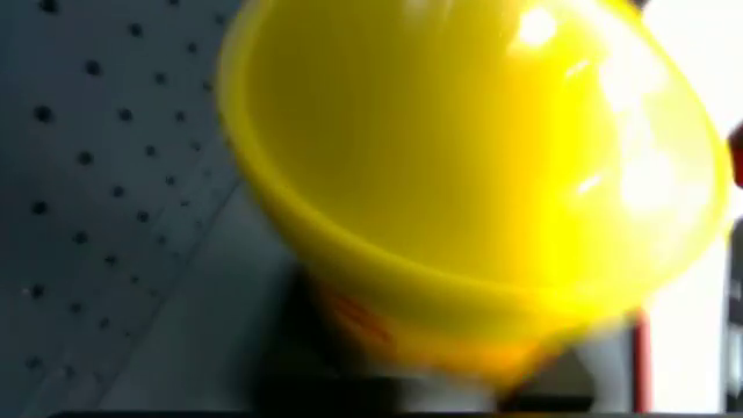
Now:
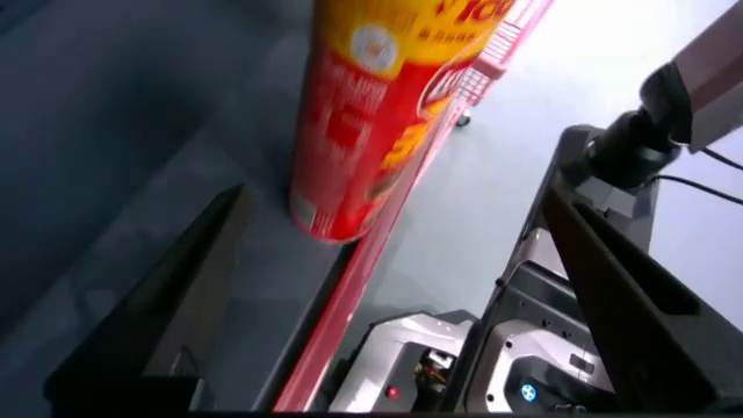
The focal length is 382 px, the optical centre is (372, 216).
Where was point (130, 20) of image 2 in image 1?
[252, 277]
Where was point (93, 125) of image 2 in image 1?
out of view
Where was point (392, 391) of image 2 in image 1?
out of view
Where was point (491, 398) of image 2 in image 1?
out of view
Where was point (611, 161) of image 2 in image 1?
out of view
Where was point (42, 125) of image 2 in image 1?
out of view
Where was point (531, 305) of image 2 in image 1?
out of view
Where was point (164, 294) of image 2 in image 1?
on the gripper
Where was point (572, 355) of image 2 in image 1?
out of view
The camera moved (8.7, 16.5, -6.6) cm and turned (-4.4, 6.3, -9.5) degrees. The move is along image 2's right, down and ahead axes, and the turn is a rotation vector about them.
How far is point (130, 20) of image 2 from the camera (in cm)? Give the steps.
Same point in image 1: (252, 277)
Lens distortion: small
Corrected for the turn = (252, 277) rotated by (4.4, -6.3, 9.5) degrees = (199, 224)
Parallax in y = 224 - 20 = 204 px
Pixels from centre = 224 - 216 = 8 px
Depth = (focal length × move down - pixels from centre × move ahead) / parallax = (382 × 16.5 - 8 × (-6.6)) / 204 = (6303 - (-52.8)) / 204 = 6355.8 / 204 = 31.2 cm
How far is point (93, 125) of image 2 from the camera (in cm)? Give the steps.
Same point in image 1: out of view, so can't triangulate
Depth ≈ 26.7 cm
